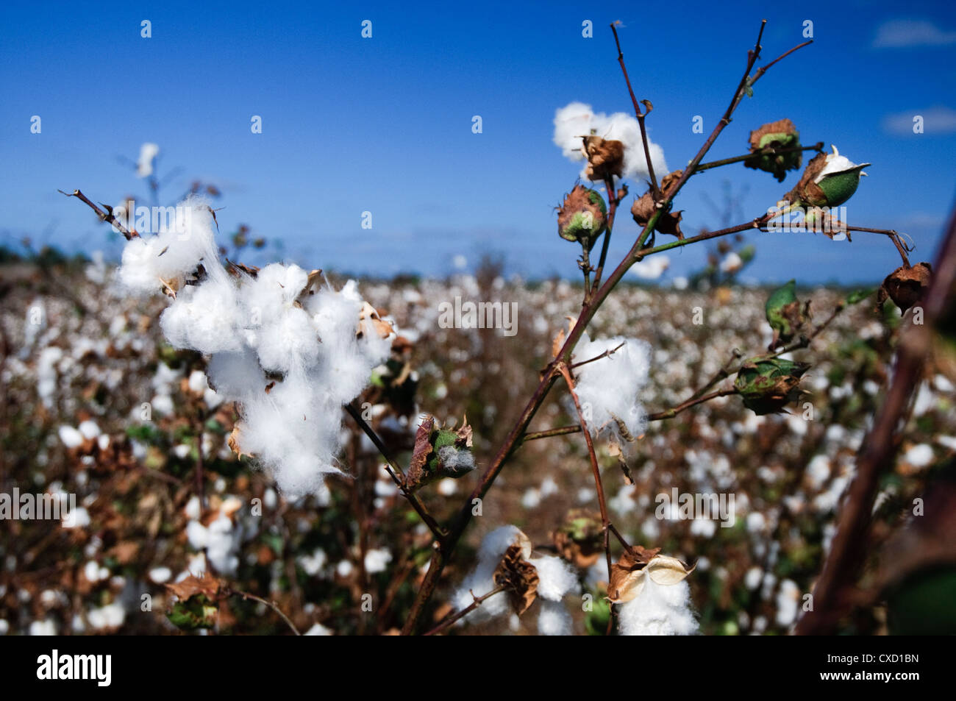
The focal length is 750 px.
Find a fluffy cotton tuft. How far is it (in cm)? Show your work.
Position in the image: (263, 344)
Edge pixels: (162, 232), (340, 471)
Span in the image = √((340 − 162)² + (471 − 232)²) = 298 px
Physical span ≈ 13.7 cm
Depth = focal length × physical span / span in the image = 750 × 13.7 / 298 = 34.5 cm
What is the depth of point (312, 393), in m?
0.348
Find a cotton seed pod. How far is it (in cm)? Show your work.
Position in the image: (827, 181)
Edge pixels: (789, 200), (870, 163)
Span in the image = √((870 − 789)² + (200 − 163)²) = 89 px
Physical span ≈ 4.1 cm
Depth = focal length × physical span / span in the image = 750 × 4.1 / 89 = 34.6 cm
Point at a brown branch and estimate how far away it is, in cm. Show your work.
Position in the image: (545, 389)
Edge pixels: (407, 633), (751, 59)
Span in the image = √((751 − 407)² + (633 − 59)²) = 669 px
Physical span ≈ 31.3 cm
Depth = focal length × physical span / span in the image = 750 × 31.3 / 669 = 35.1 cm
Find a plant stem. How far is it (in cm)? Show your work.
Position in the image: (397, 474)
Edge pixels: (348, 404), (440, 538)
Span in the image = √((440 − 348)² + (538 − 404)²) = 163 px
Physical span ≈ 7.5 cm
Depth = focal length × physical span / span in the image = 750 × 7.5 / 163 = 34.5 cm
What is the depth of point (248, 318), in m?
0.331
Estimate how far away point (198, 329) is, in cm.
32.3
